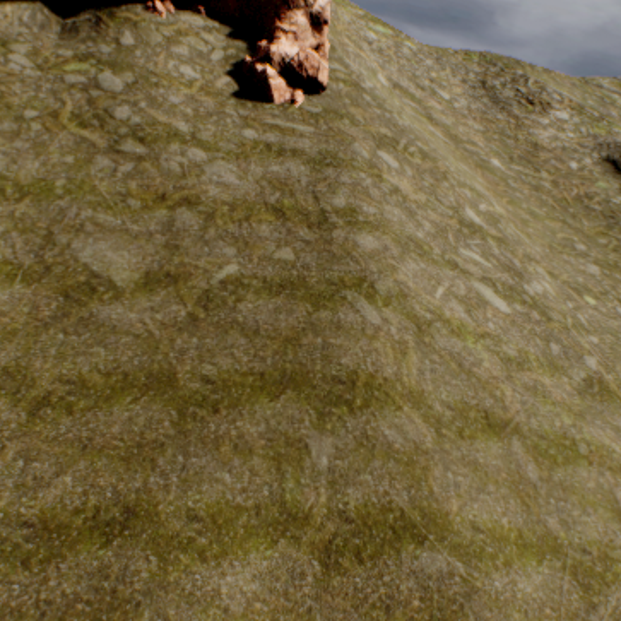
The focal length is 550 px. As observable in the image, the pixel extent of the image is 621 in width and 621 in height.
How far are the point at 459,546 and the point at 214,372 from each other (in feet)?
21.5

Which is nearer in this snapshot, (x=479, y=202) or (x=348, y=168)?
(x=348, y=168)

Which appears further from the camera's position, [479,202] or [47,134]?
[479,202]

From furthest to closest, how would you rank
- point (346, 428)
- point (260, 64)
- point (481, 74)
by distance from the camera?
point (481, 74) > point (260, 64) > point (346, 428)

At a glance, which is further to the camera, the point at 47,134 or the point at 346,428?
the point at 47,134

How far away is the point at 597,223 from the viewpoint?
29.0m

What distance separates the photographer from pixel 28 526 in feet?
32.6

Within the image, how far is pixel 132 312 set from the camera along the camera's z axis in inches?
535

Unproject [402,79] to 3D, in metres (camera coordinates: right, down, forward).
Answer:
(5.82, -14.34, 35.03)

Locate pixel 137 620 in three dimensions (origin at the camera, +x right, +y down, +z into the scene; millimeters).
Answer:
(-2876, 5178, 8917)

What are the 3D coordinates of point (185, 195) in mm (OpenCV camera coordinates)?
(-3698, -3370, 16679)

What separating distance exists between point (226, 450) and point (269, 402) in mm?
1473

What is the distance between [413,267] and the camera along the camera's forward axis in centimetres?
1684

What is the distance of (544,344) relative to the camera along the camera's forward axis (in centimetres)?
1796

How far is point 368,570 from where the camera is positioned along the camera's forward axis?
33.9 ft

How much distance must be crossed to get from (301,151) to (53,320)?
33.3ft

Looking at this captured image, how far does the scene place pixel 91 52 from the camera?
66.3 feet

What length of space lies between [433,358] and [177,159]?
33.0ft

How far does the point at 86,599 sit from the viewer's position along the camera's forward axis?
912cm

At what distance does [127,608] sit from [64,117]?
1485 centimetres

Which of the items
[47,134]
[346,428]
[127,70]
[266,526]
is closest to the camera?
[266,526]

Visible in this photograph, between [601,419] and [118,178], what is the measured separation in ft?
53.4

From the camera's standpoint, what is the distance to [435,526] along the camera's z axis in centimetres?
1119
